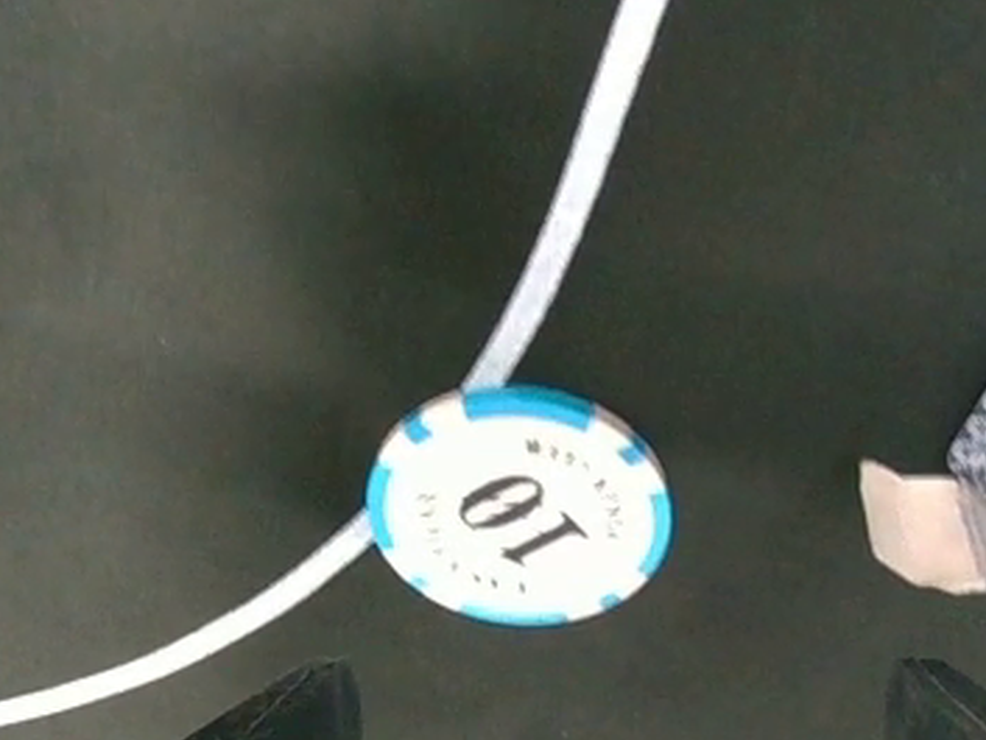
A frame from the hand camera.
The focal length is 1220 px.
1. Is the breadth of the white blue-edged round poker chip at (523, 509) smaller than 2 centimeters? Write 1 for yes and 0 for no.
0
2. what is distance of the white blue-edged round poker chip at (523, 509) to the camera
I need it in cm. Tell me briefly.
Looks like 16.0 centimeters.
